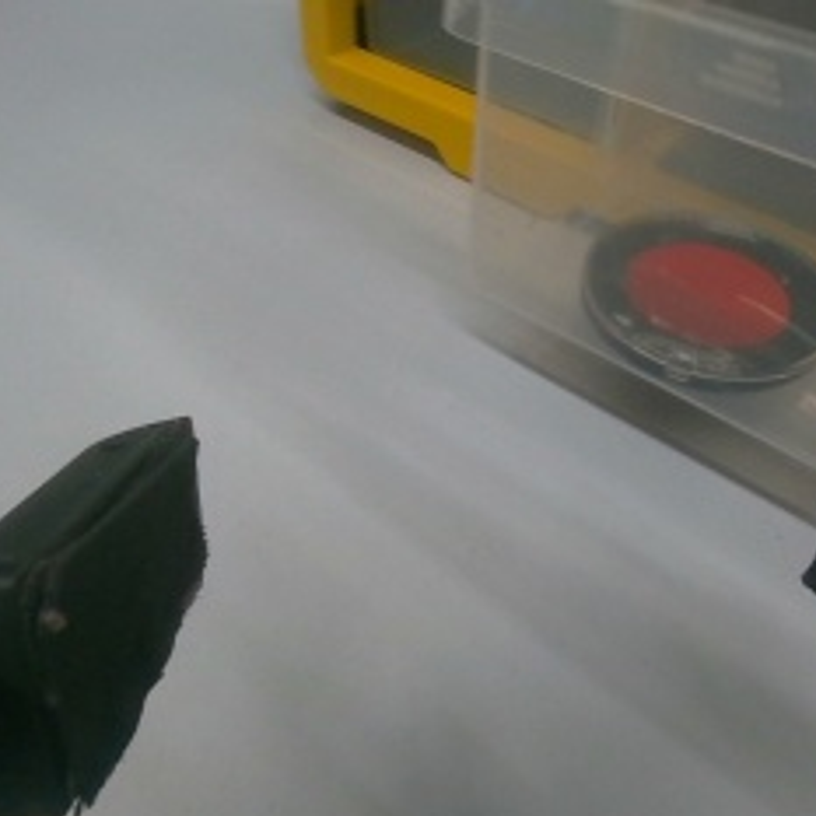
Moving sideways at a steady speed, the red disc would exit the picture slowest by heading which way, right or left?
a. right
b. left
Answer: b
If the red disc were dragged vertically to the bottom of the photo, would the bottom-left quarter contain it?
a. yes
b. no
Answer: b
